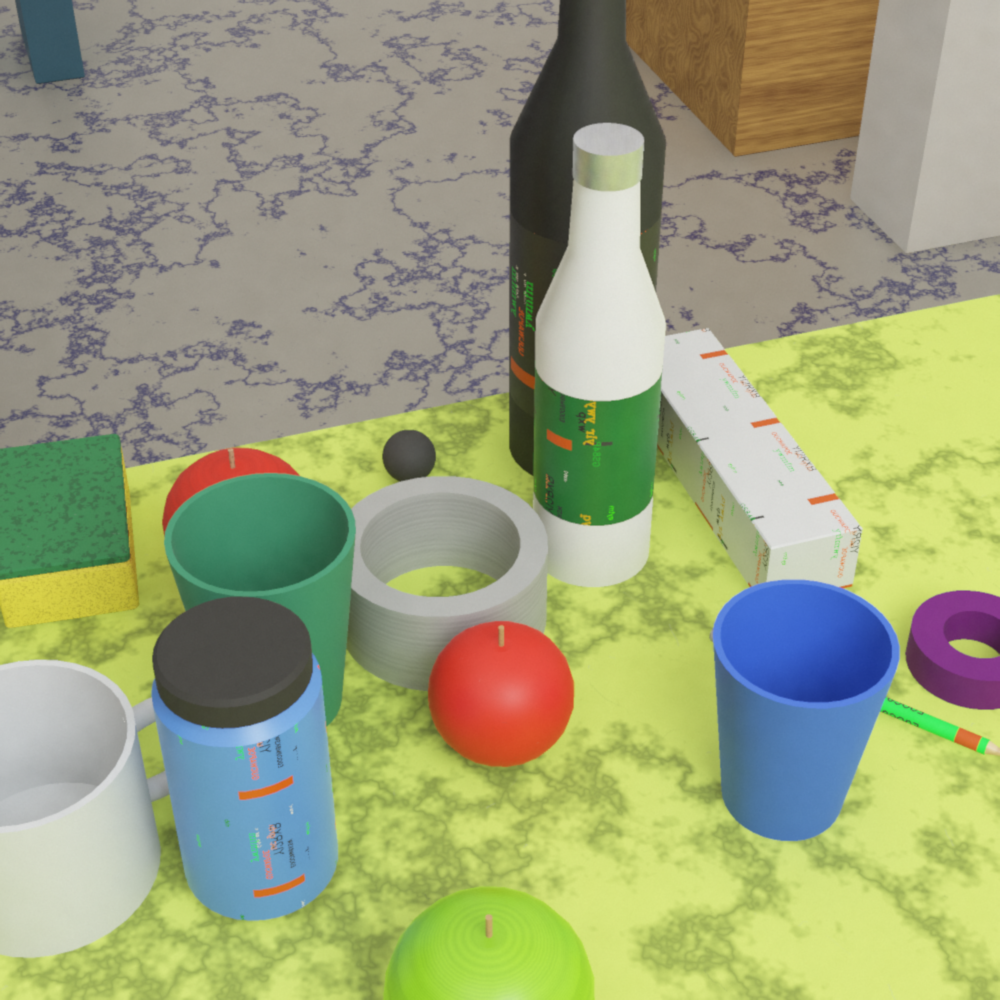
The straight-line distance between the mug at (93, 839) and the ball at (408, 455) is 30.5 cm.
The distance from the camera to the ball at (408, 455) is 87.8 cm.
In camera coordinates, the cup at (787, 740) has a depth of 65.8 cm.
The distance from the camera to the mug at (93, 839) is 63.8 cm.
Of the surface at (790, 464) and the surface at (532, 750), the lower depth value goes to the surface at (532, 750).
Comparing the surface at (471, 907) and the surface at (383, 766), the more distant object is the surface at (383, 766).
